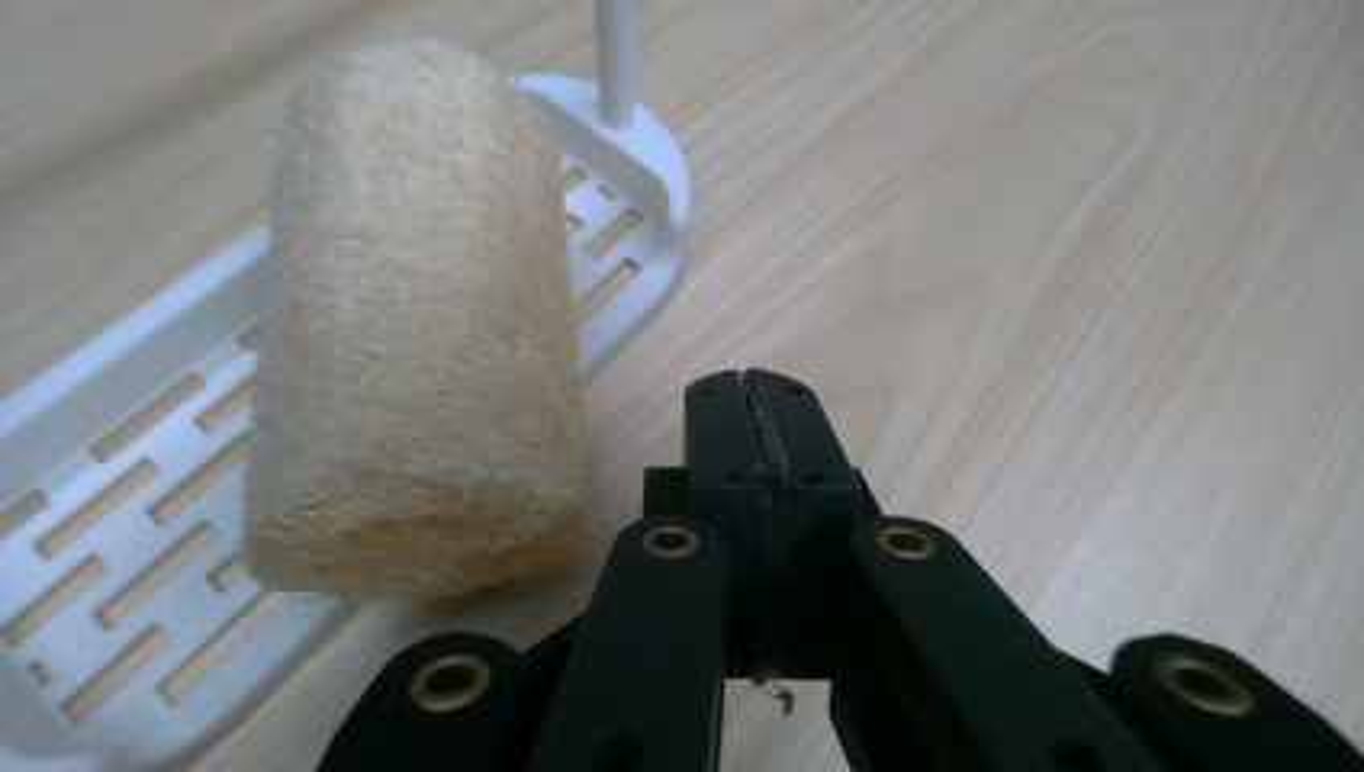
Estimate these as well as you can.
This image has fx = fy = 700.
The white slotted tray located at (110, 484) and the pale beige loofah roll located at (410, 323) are 81 millimeters apart.
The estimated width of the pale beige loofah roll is 44 millimeters.
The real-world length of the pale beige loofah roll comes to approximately 88 millimeters.
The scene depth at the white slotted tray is 127 millimeters.
